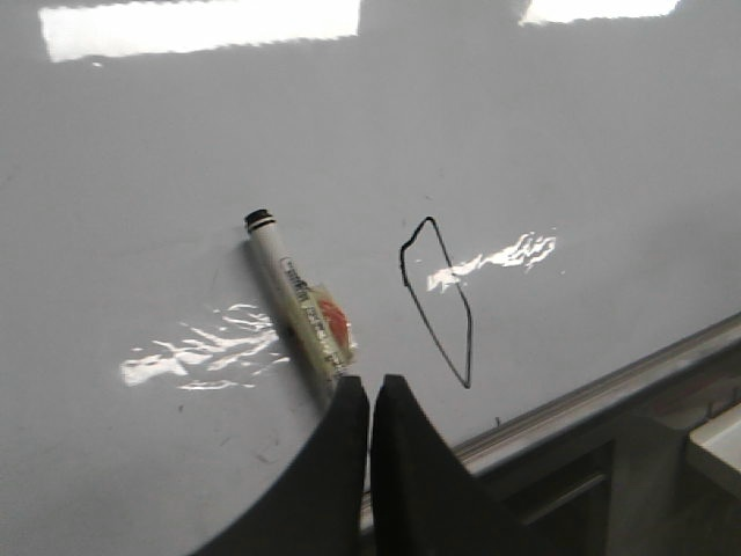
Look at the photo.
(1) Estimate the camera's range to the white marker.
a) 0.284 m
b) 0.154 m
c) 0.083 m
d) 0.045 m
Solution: a
